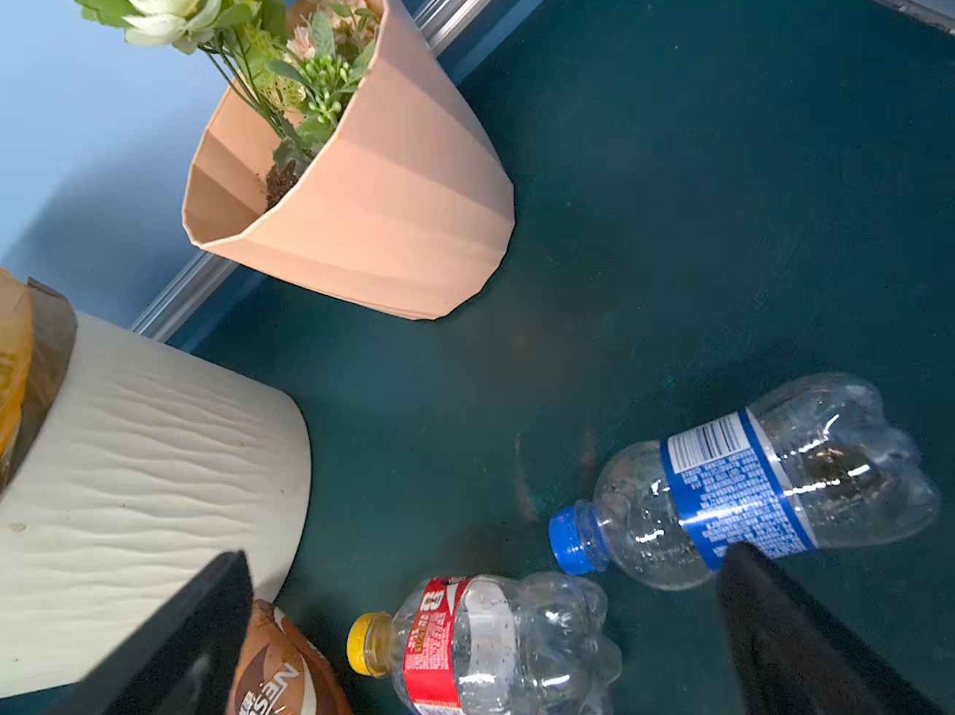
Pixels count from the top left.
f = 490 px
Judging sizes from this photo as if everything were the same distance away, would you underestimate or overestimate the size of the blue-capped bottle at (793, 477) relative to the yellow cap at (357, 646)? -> Overestimate.
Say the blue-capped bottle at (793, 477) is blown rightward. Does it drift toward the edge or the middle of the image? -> The edge.
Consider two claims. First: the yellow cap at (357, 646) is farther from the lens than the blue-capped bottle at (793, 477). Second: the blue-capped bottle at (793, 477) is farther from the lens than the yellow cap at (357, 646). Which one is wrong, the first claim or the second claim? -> The second claim.
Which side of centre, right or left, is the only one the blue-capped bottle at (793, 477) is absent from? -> Left.
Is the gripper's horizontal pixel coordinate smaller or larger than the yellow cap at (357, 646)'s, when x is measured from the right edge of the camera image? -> Smaller.
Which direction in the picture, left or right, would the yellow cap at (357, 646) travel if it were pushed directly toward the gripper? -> Right.
